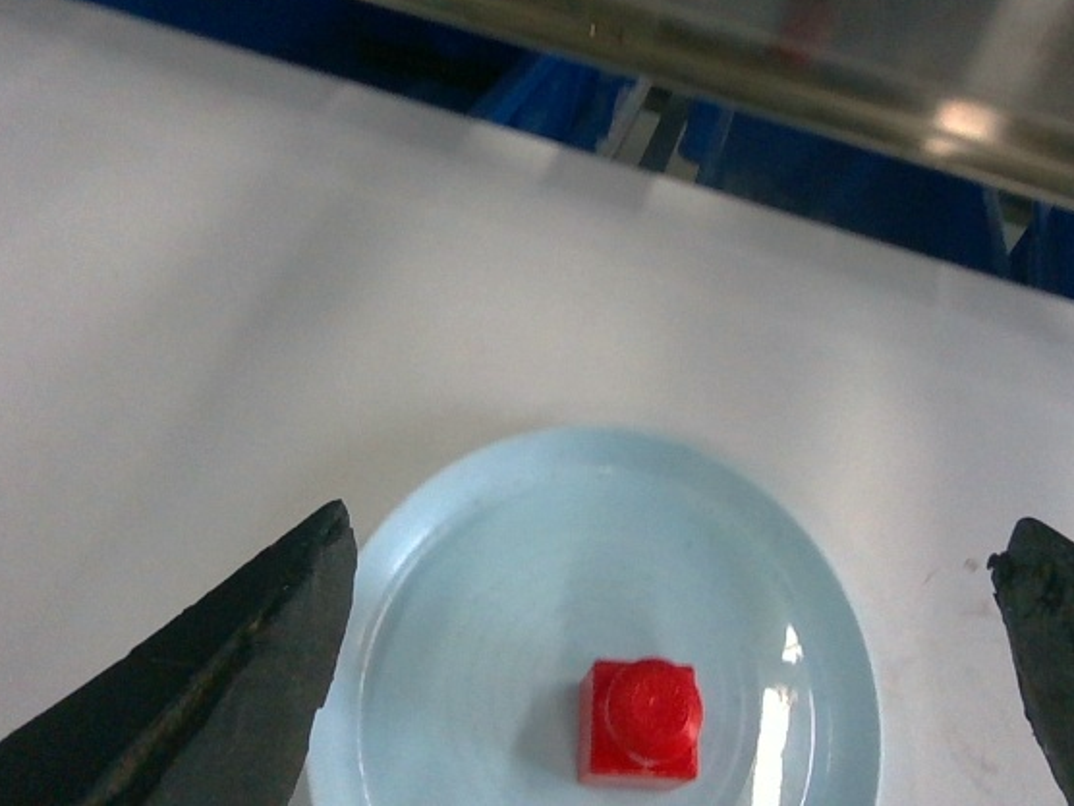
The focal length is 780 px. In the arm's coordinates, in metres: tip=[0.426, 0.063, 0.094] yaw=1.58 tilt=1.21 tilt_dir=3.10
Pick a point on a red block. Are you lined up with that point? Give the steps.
Red block: pixel (642, 718)
Where the gripper would land if lowered straight down: (560, 787)
Error right in the image ≈ 0.017 m
Error up in the image ≈ 0.008 m
Image right, in the arm's axes = (cos(yaw), sin(yaw)) = (cos(1.58), sin(1.58)) = (-0.009, 1.000)
Image up, in the arm's axes = (-sin(yaw), cos(yaw)) = (-1.000, -0.009)
Move = error right · image right + error up · image up = 0.017 · (-0.009, 1.000) + 0.008 · (-1.000, -0.009) = (-0.008, 0.017) m
Goal = tip + move = (0.426, 0.063) + (-0.008, 0.017) = (0.418, 0.080) m
Distance to move = √((-0.008)² + 0.017²) = 0.019 m
Lined up (within 0.02 m)? 0.019 < 0.02, so yes
